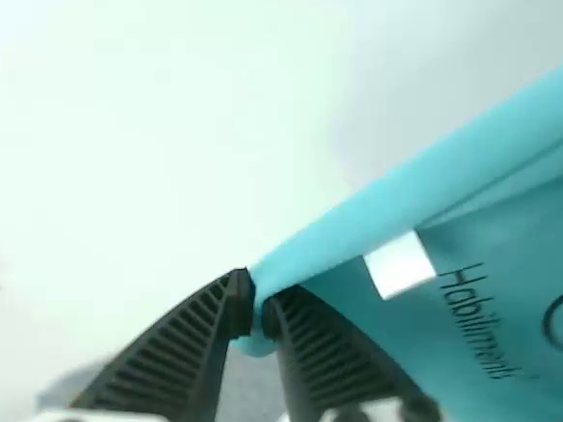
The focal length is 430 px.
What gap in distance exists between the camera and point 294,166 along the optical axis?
39.0cm

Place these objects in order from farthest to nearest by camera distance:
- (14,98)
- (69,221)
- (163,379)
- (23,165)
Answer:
(69,221) > (23,165) > (14,98) > (163,379)

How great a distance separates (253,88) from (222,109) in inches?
1.19

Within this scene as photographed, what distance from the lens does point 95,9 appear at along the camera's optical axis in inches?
11.94

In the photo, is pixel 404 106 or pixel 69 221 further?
pixel 69 221

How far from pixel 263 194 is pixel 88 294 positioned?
0.736 feet

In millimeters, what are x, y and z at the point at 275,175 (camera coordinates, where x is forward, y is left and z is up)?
(394, 5, 32)

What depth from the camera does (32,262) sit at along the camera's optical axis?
16.64 inches

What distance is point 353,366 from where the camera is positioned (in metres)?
0.09

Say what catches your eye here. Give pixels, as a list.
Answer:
- small white label (398, 264)
- teal shirt (432, 246)

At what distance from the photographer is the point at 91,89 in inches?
13.18

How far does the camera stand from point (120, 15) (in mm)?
308

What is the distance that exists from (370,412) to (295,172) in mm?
326

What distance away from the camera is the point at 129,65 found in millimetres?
328

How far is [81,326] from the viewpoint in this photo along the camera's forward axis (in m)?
0.49

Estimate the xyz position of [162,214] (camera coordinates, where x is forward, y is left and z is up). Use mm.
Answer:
(405, 112, -4)

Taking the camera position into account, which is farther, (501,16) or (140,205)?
(140,205)

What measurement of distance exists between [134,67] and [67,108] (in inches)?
2.52
